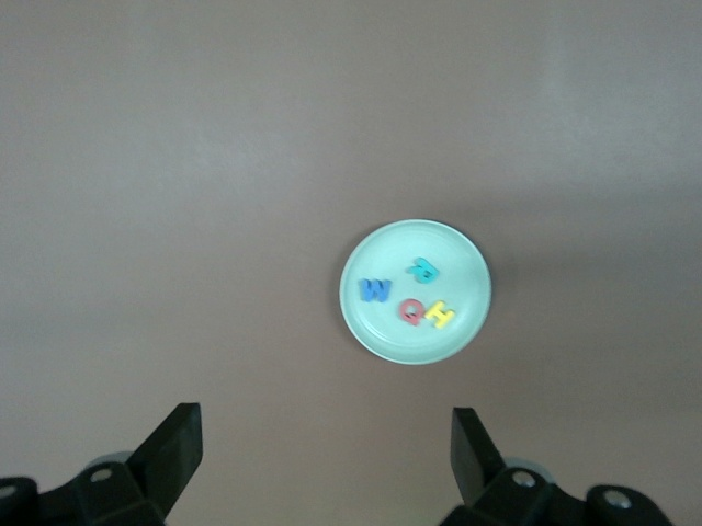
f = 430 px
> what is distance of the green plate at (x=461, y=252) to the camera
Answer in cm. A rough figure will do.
approximately 57cm
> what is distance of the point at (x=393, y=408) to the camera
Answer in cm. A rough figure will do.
approximately 62cm
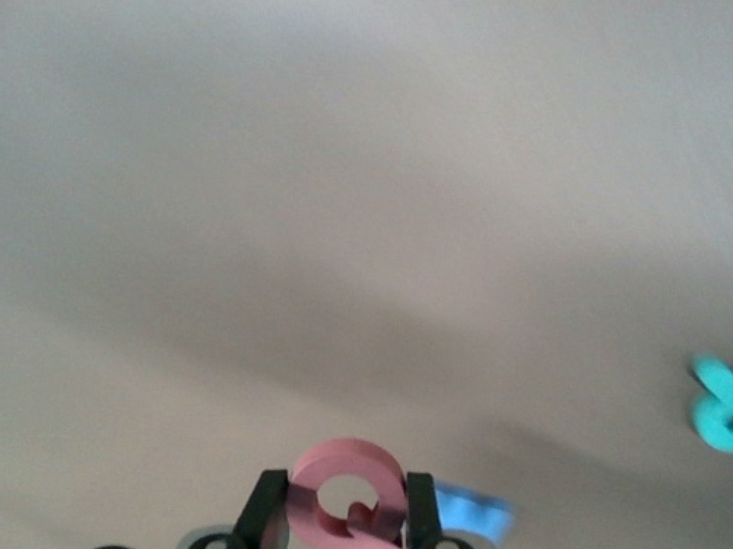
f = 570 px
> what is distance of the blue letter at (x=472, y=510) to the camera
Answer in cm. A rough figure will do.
approximately 23cm
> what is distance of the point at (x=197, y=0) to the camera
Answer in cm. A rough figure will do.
approximately 20cm
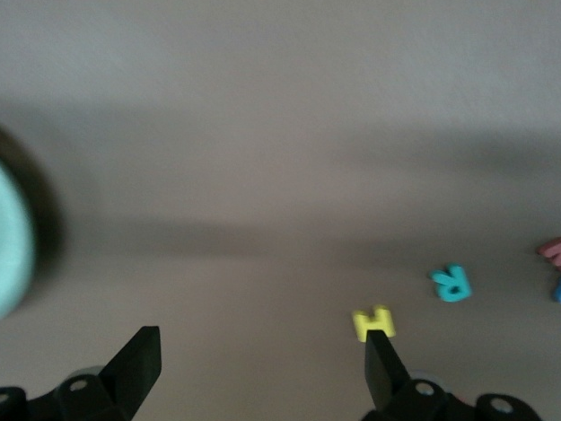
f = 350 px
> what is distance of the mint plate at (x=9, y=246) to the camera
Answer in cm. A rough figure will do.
approximately 29cm
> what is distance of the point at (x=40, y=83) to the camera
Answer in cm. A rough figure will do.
approximately 27cm
